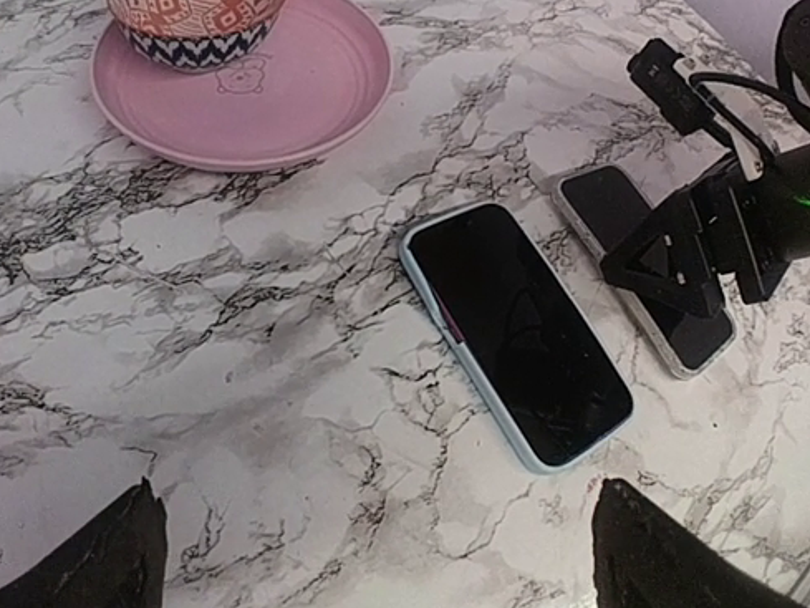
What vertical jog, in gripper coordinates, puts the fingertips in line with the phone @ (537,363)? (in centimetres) The TCP, moving up or down in the end effector's frame to center on the phone @ (537,363), needs to go 8.8 centimetres down.
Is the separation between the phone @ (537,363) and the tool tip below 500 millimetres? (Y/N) Y.
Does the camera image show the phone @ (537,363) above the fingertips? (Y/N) Y.
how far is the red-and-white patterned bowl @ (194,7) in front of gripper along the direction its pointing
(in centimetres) In the gripper's forward direction, the gap from the tips to the red-and-white patterned bowl @ (194,7) measures 33.9 centimetres.
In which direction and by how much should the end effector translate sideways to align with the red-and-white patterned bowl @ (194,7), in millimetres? The lateral move that lines the hand up with the red-and-white patterned bowl @ (194,7) is 131 millimetres left.
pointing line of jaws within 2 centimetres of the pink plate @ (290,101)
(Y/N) N.
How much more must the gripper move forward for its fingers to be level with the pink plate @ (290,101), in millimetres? Along where the gripper points, the separation between its tips and the pink plate @ (290,101) is 294 millimetres.
